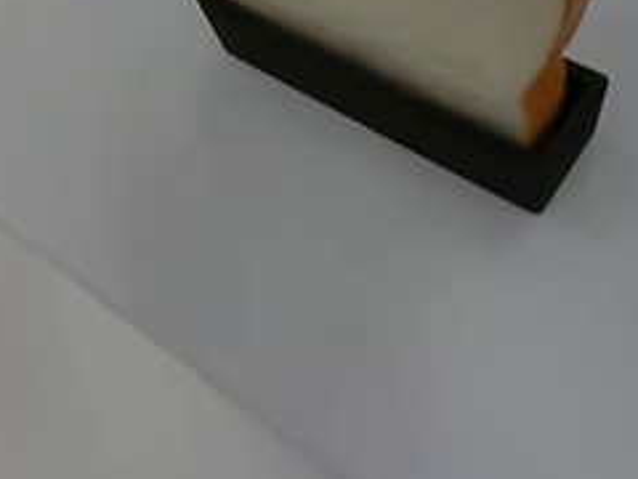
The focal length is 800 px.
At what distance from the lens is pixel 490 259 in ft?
0.70

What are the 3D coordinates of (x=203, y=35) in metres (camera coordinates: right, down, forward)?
(-0.036, -0.064, 0.254)

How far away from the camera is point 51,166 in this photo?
0.25 meters

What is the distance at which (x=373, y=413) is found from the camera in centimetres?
20.8

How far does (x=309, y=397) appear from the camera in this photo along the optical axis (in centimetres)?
21.3

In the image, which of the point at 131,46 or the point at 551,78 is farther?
the point at 131,46

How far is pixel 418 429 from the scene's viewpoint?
20.4 cm

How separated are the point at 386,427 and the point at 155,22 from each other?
0.481 ft

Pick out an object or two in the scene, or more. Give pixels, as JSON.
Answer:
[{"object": "bread", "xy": [416, 1]}]

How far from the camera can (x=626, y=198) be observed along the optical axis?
21.2 centimetres

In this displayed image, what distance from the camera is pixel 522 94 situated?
179mm

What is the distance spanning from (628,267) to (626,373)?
0.087ft

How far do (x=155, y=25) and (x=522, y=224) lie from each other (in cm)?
13.2

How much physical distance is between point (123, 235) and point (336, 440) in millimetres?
87

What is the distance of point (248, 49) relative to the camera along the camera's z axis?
0.774 ft

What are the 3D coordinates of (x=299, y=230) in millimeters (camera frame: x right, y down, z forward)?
(-6, -3, 227)
